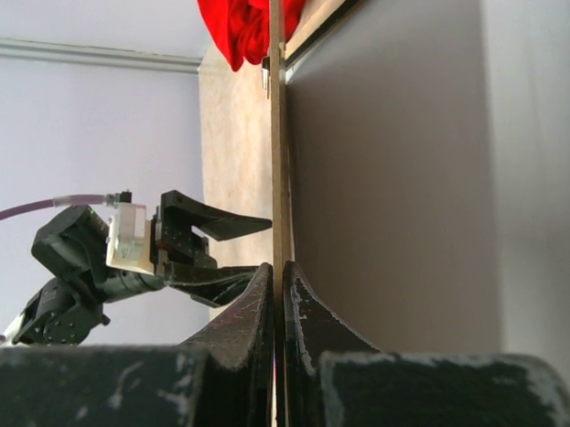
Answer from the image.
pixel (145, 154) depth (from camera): 93 centimetres.
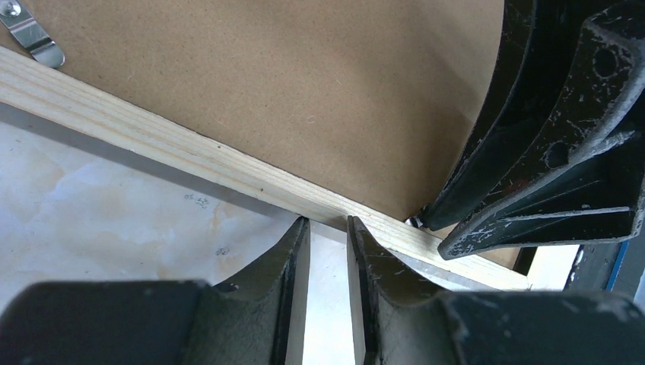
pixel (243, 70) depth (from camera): 13 centimetres.
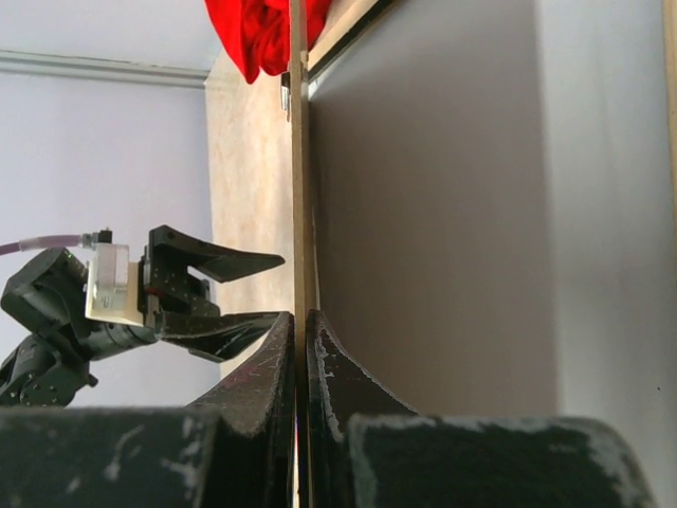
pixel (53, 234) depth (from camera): 83 centimetres.
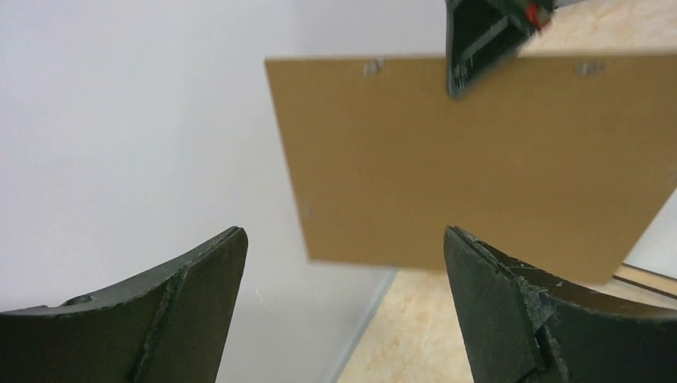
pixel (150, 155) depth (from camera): 54 centimetres.
